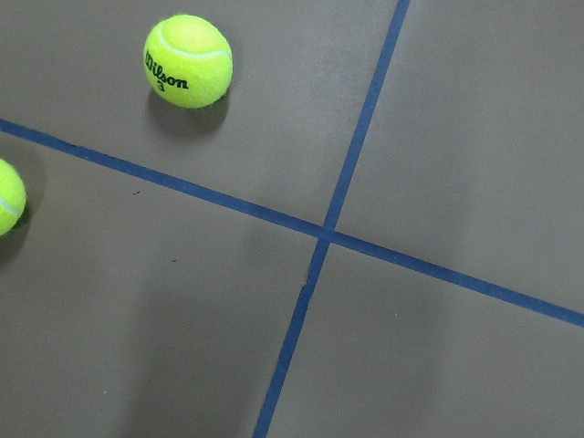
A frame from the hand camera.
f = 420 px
[request] Tell me the distance from the viewpoint to the surface at <93, 106>. Roughly is fine.
[reply] The camera sees the surface at <93, 106> at a depth of 14 in.
[request] depth of the surface at <124, 360>
Roughly is fine.
[reply] The range from the camera to the surface at <124, 360> is 13 in.
[request] Estimate the distance from the camera to the surface at <530, 226>. Roughly is fine.
[reply] Measured from the camera, the surface at <530, 226> is 14 in away.
[request] Estimate the camera's range to the surface at <249, 96>. Roughly is fine.
[reply] From the viewpoint of this photo, the surface at <249, 96> is 14 in away.
